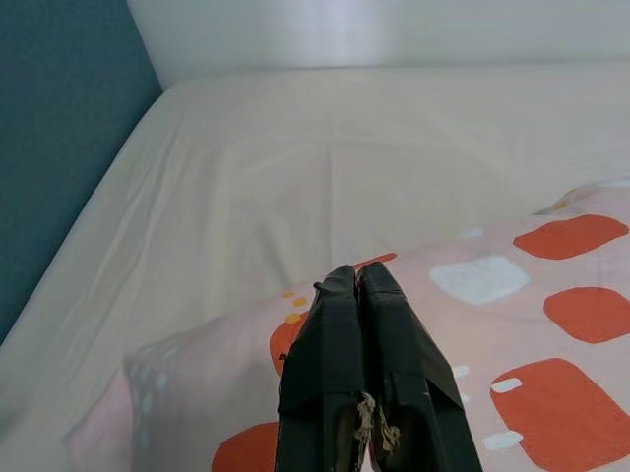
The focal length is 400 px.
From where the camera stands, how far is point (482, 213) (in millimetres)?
496

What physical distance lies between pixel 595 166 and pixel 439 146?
0.648 feet

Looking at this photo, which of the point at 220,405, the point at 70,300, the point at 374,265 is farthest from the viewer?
the point at 70,300

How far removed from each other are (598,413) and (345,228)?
339 millimetres

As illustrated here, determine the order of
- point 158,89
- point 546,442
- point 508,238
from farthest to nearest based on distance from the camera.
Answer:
point 158,89
point 508,238
point 546,442

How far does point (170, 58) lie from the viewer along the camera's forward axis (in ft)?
2.671

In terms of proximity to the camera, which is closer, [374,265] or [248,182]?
[374,265]

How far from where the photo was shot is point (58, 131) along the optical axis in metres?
0.558

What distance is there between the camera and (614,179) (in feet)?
1.694

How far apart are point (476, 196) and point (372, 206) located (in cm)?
13.2

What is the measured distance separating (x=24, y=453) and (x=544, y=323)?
438 mm

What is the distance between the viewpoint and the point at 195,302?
459 mm

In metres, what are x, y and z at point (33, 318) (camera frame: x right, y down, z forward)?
(-0.328, 0.097, 0.472)

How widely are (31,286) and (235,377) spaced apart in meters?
0.417

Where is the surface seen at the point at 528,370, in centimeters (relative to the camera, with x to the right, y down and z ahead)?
(10.9, 7.1, 21.4)

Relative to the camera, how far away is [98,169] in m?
0.642

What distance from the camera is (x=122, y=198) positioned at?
0.602 m

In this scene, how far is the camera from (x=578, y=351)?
0.218 metres

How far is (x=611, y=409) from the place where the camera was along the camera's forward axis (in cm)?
19.6

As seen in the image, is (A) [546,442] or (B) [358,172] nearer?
(A) [546,442]

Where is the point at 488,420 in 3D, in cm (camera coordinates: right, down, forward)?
(8.2, 9.0, 19.9)

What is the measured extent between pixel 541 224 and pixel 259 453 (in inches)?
10.04

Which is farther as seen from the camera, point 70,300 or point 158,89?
point 158,89
